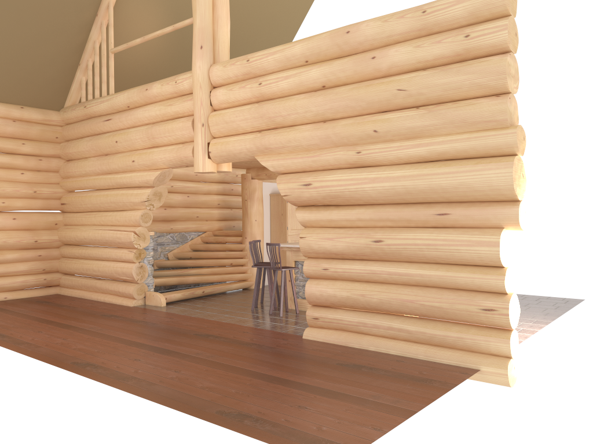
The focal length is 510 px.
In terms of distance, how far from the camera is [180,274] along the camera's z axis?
12.0 metres

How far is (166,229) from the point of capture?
12.6 m

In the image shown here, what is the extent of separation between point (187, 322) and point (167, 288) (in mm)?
4151

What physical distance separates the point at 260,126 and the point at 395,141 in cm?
248

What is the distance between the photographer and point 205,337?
764 cm

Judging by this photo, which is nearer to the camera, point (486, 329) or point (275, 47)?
point (486, 329)

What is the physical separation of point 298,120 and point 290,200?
3.99 ft

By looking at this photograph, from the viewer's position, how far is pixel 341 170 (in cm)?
727

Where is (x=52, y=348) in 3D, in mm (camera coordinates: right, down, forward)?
(-3355, 1751, 7075)

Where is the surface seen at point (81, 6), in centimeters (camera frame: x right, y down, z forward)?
(-464, -465, 1108)

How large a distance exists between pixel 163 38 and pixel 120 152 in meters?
3.65

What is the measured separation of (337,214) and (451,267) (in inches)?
71.3

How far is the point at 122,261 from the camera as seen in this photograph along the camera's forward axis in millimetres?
10745

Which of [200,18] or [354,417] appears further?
[200,18]

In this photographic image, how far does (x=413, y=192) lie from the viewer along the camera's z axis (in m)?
6.48

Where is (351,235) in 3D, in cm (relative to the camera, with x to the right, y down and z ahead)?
(76, 18, 711)

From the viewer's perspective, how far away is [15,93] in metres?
11.4

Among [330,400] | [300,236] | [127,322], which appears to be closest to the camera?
[330,400]

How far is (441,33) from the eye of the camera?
21.0 ft

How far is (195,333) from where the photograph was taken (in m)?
7.91

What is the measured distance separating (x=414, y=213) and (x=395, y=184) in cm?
45

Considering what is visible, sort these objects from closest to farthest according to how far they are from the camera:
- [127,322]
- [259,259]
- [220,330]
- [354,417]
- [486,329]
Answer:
[354,417] → [486,329] → [220,330] → [127,322] → [259,259]

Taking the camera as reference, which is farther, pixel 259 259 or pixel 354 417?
pixel 259 259
